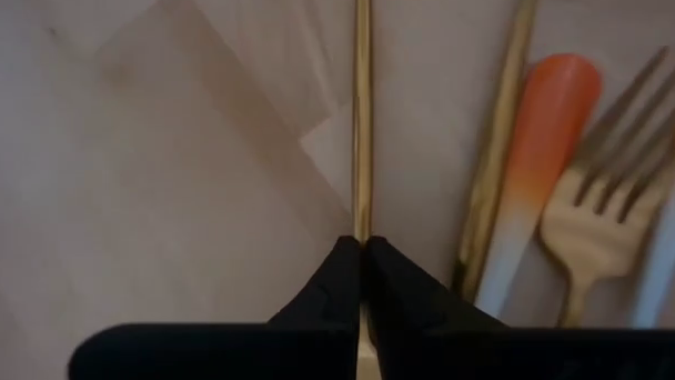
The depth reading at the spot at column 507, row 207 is 9.7 cm.
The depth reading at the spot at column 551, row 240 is 9.6 cm.
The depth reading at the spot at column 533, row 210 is 9.6 cm.
